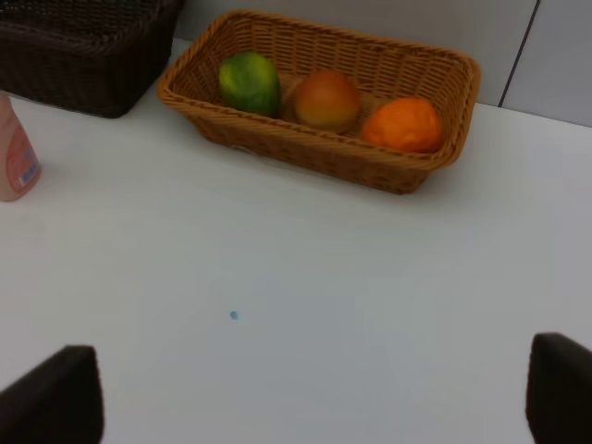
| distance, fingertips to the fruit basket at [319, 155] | 41.1 cm |
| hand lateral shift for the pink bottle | left by 23.1 cm |
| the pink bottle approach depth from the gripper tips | 37.2 cm |
